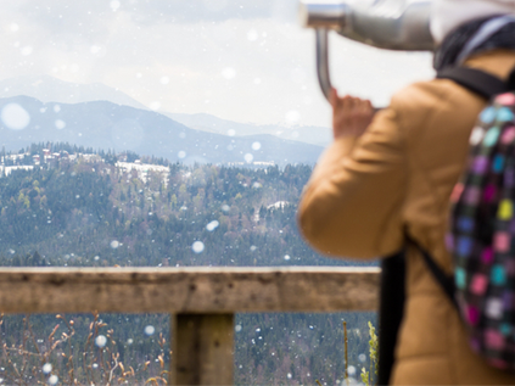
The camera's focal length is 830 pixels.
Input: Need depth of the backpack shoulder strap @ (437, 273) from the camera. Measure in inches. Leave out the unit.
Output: 63.5
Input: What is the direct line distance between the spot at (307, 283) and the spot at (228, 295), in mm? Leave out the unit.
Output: 238
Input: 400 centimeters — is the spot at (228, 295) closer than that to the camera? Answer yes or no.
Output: Yes
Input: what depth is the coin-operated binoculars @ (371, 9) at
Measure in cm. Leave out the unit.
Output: 184.5
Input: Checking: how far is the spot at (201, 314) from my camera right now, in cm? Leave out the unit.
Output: 245.4
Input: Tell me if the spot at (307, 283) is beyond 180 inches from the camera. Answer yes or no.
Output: No
